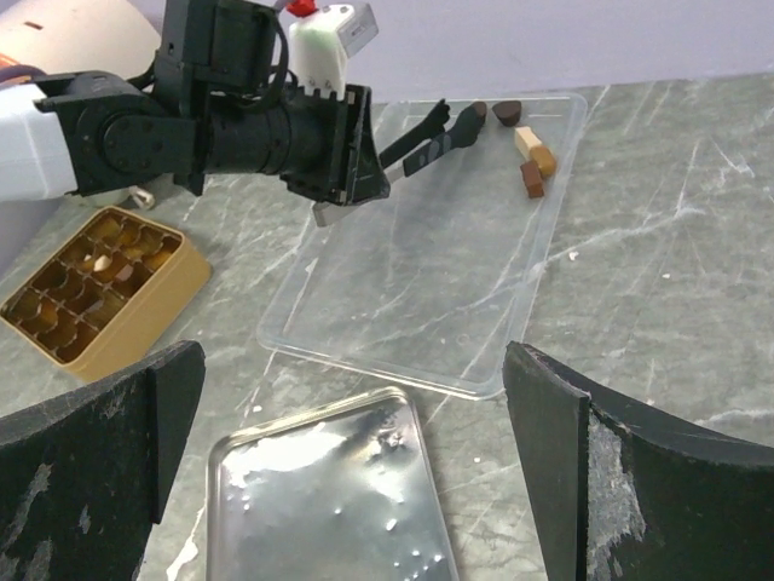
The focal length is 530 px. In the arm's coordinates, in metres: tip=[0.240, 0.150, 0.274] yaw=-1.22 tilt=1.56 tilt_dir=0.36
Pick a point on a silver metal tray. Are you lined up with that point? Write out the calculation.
Silver metal tray: at (325, 507)
Spot straight below the gripper: (491, 560)
Error right in the picture ≈ -0.120 m
Error up in the picture ≈ 0.043 m
Picture right, in the arm's axes = (cos(yaw), sin(yaw)) = (cos(-1.22), sin(-1.22)) = (0.344, -0.939)
Picture up, in the arm's axes = (-sin(yaw), cos(yaw)) = (0.939, 0.344)
Move = error right · picture right + error up · picture up = -0.120 · (0.344, -0.939) + 0.043 · (0.939, 0.344) = (-0.001, 0.127) m
Target = tip + move = (0.240, 0.150) + (-0.001, 0.127) = (0.239, 0.277) m
Length of the move = √((-0.001)² + 0.127²) = 0.127 m
Lined up (within 0.02 m)? 0.127 ≥ 0.02, so no
